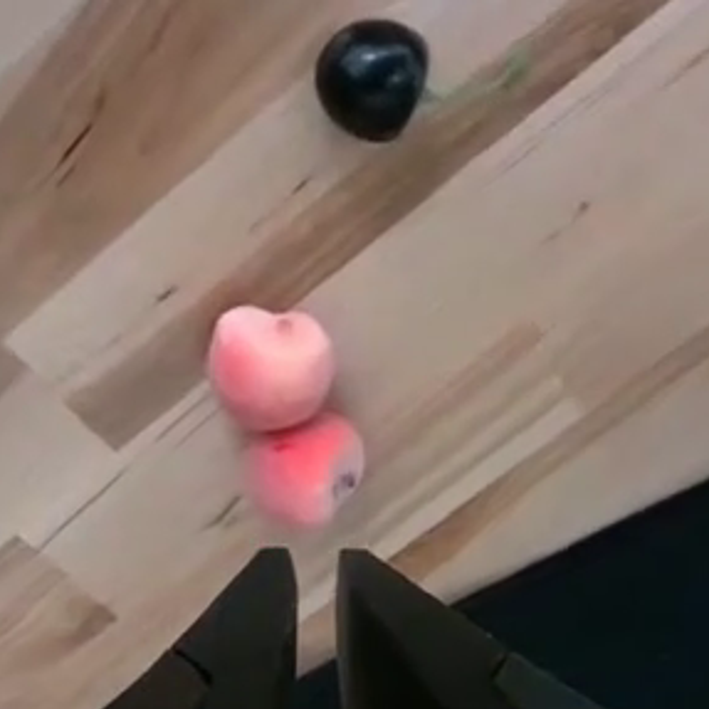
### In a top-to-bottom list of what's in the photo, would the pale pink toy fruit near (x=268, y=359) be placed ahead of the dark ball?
No.

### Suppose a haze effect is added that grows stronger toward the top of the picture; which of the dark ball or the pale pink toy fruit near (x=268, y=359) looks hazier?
The dark ball.

